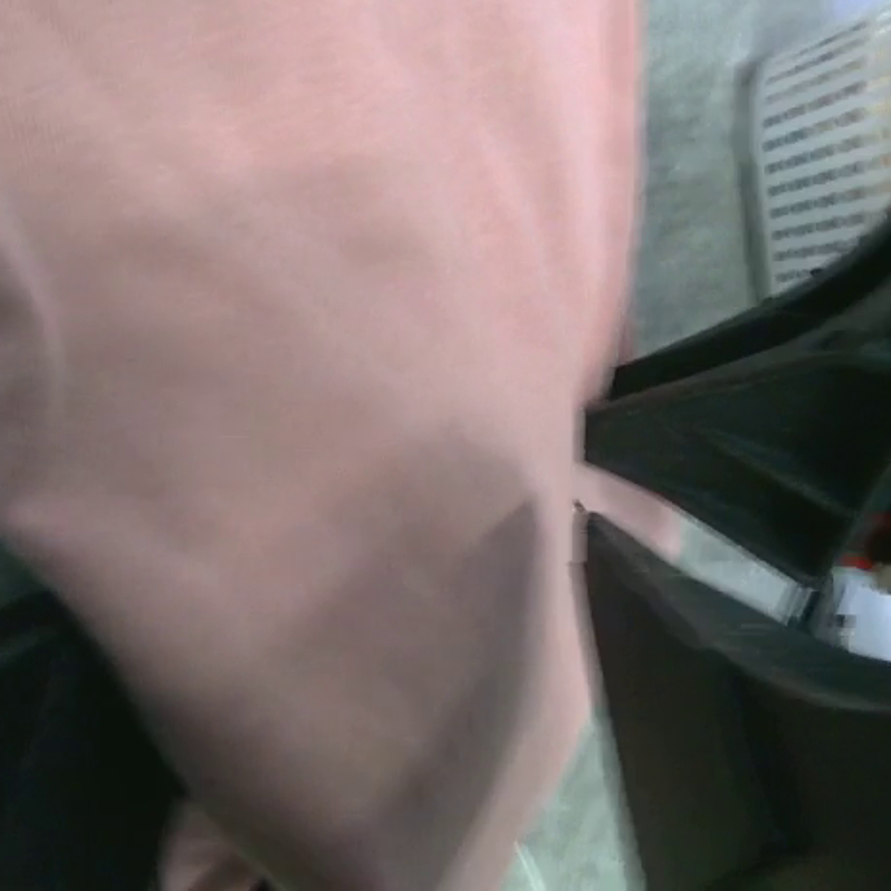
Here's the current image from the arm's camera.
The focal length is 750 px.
Prompt: How far would my fingertips travel in a straight line to get to the pink cloth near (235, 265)? [centimetres]
Response: 6.0

